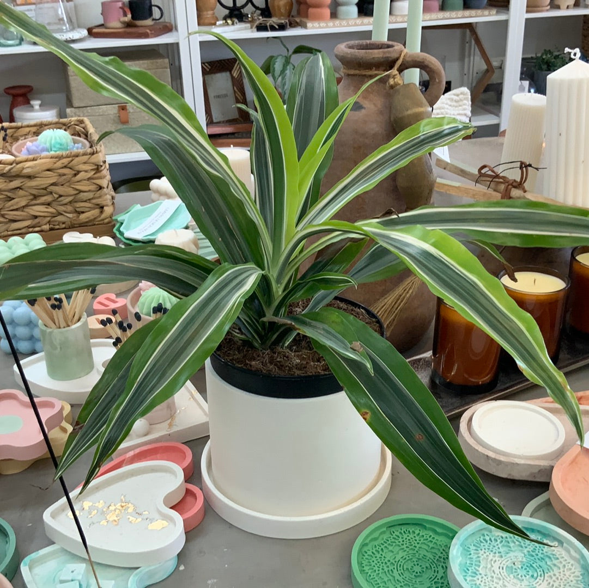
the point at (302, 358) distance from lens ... 92.8 cm
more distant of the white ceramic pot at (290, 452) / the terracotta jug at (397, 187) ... the terracotta jug
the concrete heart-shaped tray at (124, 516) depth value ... 94.1 cm
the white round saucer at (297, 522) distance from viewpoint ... 93.6 cm
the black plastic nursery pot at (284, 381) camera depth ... 88.2 cm
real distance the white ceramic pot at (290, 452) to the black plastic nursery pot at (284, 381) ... 6.9 cm
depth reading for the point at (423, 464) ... 79.3 cm
